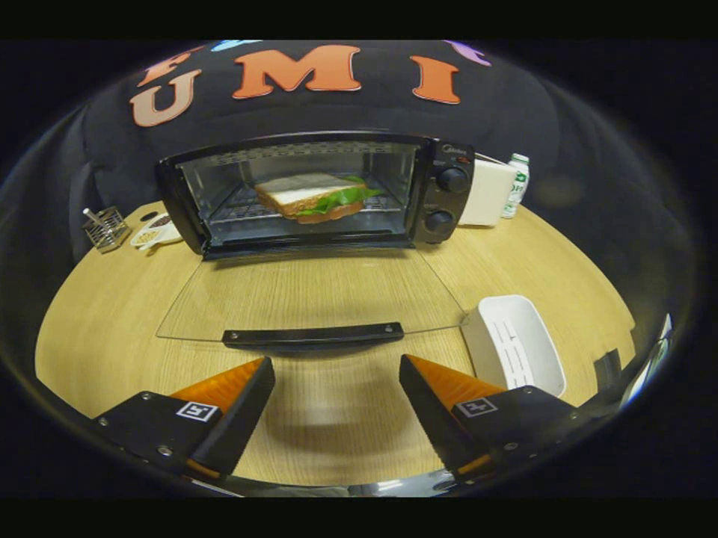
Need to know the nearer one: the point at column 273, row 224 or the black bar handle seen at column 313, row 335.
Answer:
black bar handle seen at column 313, row 335
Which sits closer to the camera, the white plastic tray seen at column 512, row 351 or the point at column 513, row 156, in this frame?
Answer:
white plastic tray seen at column 512, row 351
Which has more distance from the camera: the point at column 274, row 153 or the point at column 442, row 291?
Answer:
point at column 442, row 291
